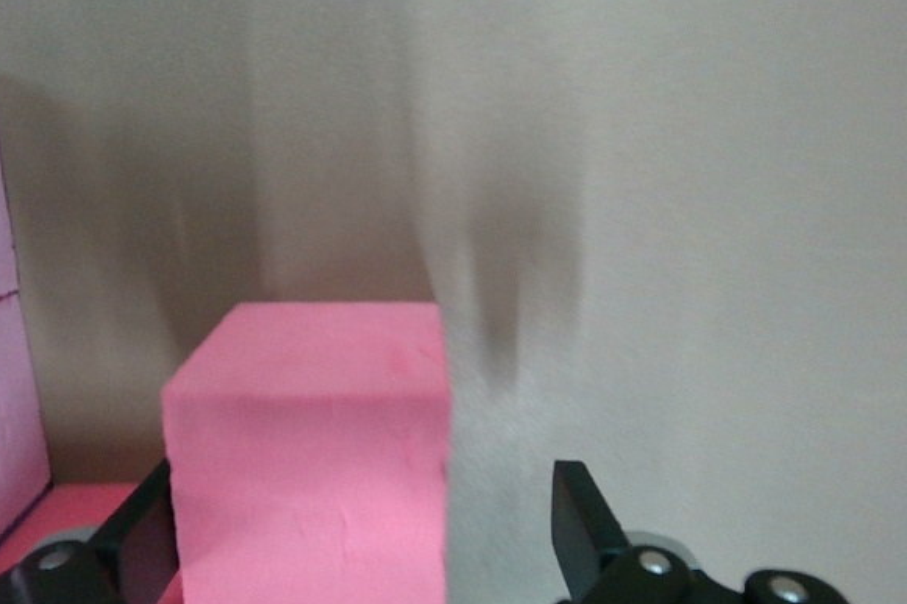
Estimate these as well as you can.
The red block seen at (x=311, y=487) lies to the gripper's left.
